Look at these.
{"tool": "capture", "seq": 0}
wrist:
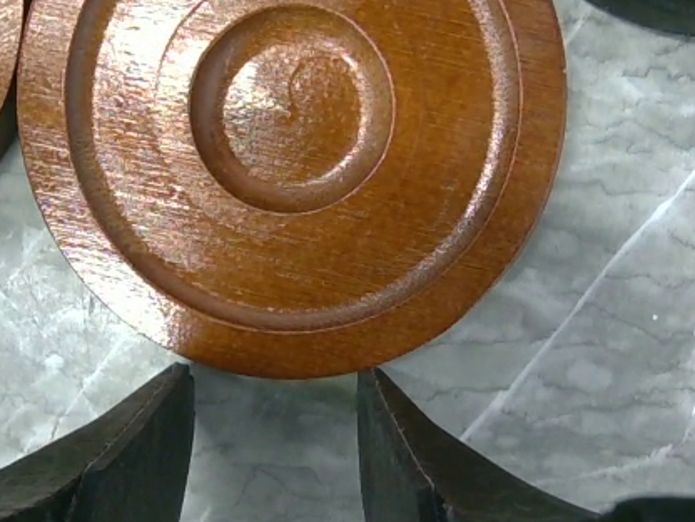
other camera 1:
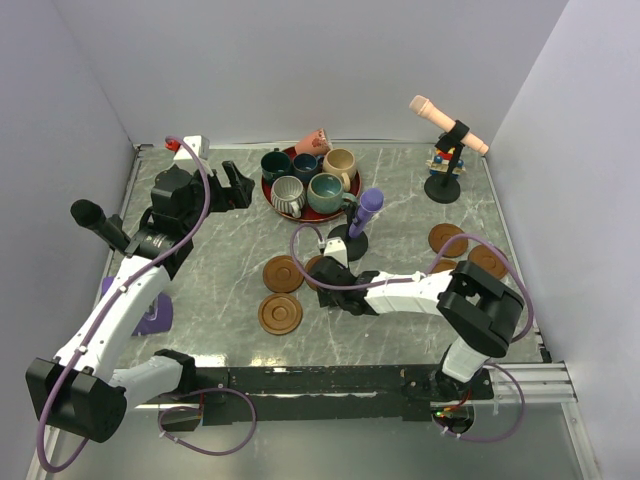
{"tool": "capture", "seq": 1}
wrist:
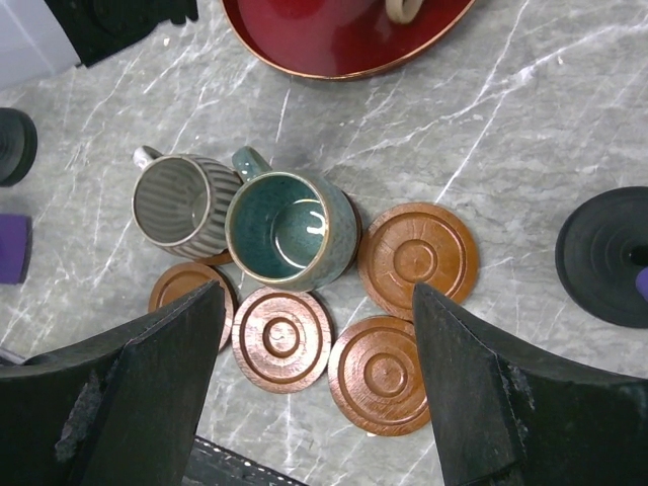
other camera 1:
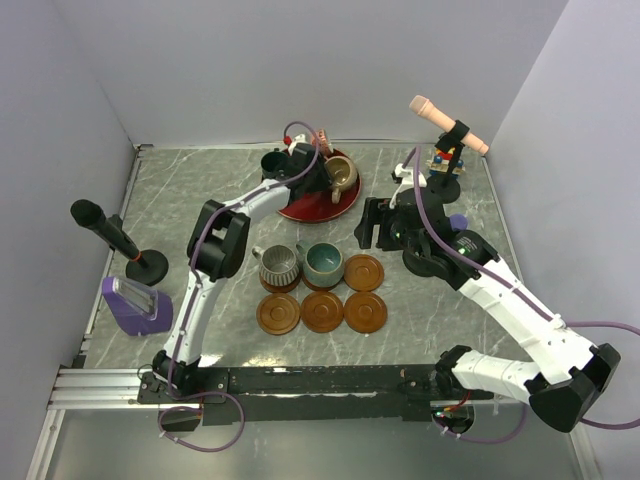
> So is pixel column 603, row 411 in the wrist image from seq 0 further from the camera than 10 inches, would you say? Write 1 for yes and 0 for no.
0
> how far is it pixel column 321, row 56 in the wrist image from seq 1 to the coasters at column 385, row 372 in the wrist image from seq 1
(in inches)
12.8 inches
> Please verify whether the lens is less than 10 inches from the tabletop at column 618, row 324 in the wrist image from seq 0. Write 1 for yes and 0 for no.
1
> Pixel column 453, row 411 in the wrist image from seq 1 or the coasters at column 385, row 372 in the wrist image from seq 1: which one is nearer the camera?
pixel column 453, row 411 in the wrist image from seq 1
